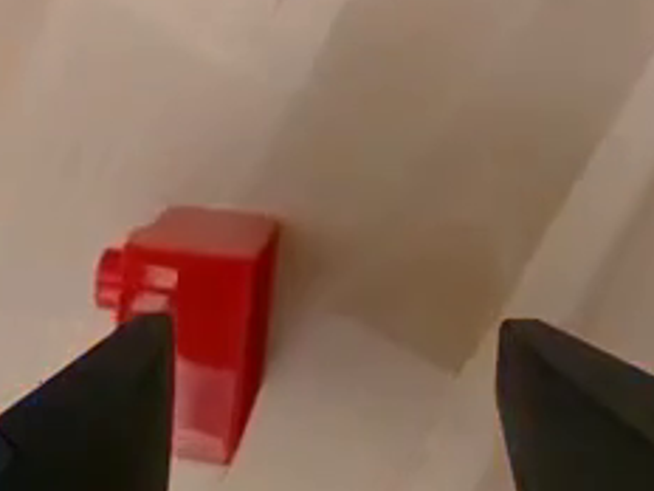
is the spot at pixel x=111, y=289 nearer to camera compared to the spot at pixel x=472, y=348

yes

Could you estimate how far the red block at x=210, y=320 is from the camera (meters)? Number only.

0.135

How far into the scene is the spot at pixel x=322, y=317, counting from the camera (meters)? Number only.

0.163

